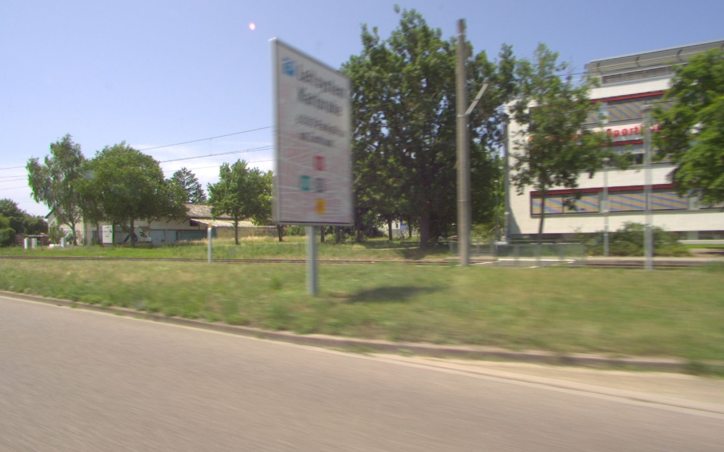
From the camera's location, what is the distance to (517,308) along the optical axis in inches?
284

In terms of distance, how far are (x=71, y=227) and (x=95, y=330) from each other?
214ft

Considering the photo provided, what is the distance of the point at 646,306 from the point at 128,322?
9100 mm

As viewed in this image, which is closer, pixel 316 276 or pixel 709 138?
pixel 316 276

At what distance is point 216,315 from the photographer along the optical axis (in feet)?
24.6

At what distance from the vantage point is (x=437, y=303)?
732cm

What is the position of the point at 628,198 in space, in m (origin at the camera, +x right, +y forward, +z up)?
(19.39, 31.67, 1.88)

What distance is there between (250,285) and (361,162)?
2071 cm

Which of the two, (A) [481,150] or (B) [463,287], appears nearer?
(B) [463,287]

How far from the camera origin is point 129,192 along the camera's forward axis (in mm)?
48029

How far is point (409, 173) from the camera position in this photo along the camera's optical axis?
25281mm

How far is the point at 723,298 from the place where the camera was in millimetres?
7716

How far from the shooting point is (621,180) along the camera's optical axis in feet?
104

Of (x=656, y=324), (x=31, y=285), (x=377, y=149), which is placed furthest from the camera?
(x=377, y=149)

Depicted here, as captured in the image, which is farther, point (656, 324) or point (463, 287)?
point (463, 287)

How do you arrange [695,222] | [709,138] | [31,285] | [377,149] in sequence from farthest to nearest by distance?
[695,222] > [377,149] > [709,138] > [31,285]

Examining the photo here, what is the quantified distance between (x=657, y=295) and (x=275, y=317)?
6.99 meters

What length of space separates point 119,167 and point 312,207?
5055 centimetres

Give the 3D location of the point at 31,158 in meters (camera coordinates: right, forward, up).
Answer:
(-36.35, 47.44, 7.14)

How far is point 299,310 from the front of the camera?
717 cm

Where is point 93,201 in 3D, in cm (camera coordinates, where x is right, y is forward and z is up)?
(-3304, 5309, 292)

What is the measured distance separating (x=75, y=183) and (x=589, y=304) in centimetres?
5265

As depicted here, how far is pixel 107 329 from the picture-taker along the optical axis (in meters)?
7.23
